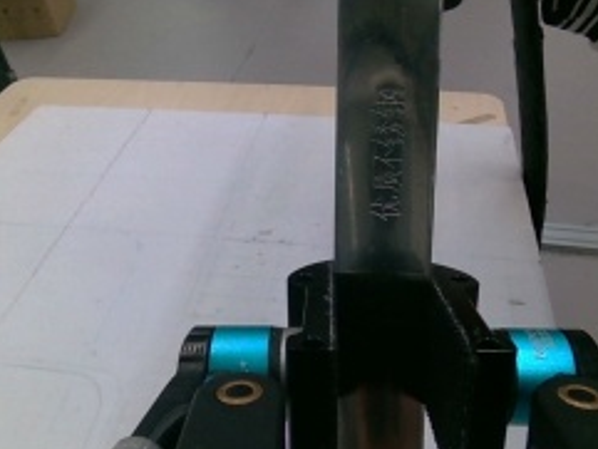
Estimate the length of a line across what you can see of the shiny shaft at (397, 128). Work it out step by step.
Actual size ≈ 1.8 cm
Opposite edges: (339, 127), (436, 130)
Size in the image = √((436 − 339)² + (130 − 127)²) = 97 px
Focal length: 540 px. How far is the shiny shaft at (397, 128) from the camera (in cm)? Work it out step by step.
Depth = focal length × actual size ÷ size in the image = 540 × 1.8 ÷ 97 = 10.0 cm
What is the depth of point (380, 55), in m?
0.097
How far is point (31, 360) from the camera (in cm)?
34.7
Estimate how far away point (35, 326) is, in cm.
36.6
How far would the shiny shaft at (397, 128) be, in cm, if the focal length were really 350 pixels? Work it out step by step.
Depth = focal length × actual size ÷ size in the image = 350 × 1.8 ÷ 97 = 6.5 cm
